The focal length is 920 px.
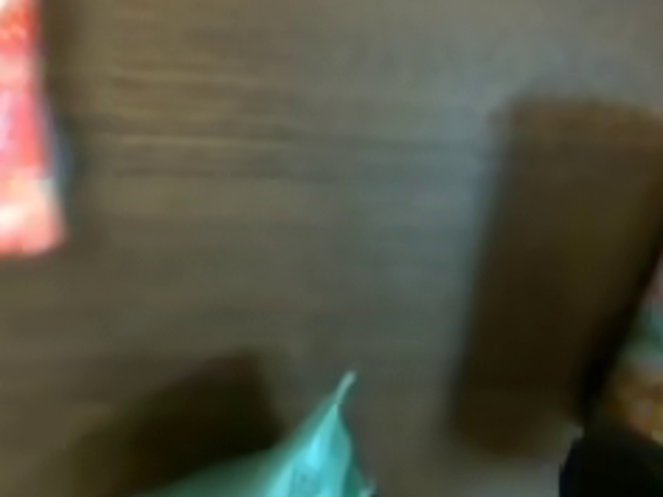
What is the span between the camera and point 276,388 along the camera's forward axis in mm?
275

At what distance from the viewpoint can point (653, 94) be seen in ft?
1.050

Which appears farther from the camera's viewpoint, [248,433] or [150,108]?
[248,433]

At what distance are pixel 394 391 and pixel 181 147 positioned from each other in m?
0.103

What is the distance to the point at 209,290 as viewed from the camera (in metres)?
0.259

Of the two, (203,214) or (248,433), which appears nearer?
(203,214)

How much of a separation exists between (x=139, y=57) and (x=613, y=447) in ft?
0.567

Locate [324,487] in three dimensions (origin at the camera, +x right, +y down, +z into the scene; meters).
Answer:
(-0.003, 0.060, 0.245)

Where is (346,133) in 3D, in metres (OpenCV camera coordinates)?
(0.003, -0.033, 0.270)

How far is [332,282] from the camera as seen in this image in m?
0.277

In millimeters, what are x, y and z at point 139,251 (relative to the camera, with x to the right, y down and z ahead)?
(-53, 1, 247)

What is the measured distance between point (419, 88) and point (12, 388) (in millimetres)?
145

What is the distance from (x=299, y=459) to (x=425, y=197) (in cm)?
9.0

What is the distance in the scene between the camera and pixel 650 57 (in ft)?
1.039

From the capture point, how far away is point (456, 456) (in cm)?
31.0

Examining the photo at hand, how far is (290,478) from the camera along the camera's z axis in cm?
23.9

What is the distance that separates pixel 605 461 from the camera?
98 mm

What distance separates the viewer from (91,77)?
231 millimetres

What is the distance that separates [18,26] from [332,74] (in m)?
0.101
